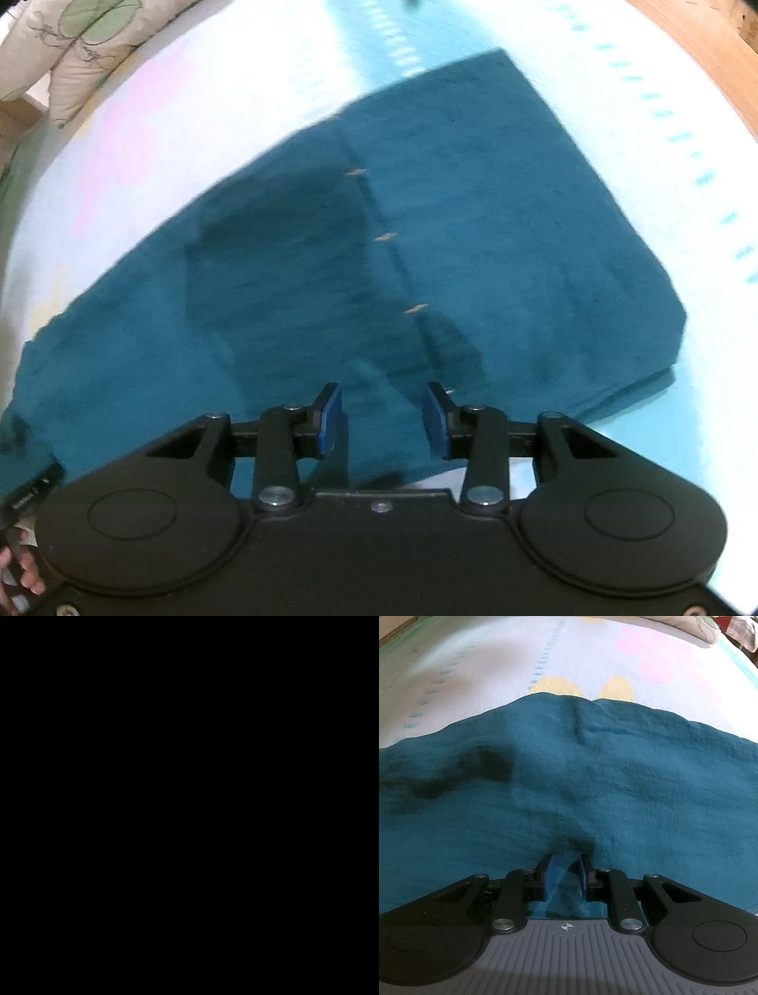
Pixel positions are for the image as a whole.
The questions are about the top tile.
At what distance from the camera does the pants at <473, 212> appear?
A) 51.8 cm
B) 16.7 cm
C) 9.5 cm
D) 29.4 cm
B) 16.7 cm
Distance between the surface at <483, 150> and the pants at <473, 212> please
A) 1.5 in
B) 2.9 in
A) 1.5 in
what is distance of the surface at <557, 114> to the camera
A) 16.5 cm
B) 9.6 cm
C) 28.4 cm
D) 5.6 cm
A) 16.5 cm
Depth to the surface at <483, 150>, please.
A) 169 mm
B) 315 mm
A) 169 mm
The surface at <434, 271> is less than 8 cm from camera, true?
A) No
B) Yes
A) No
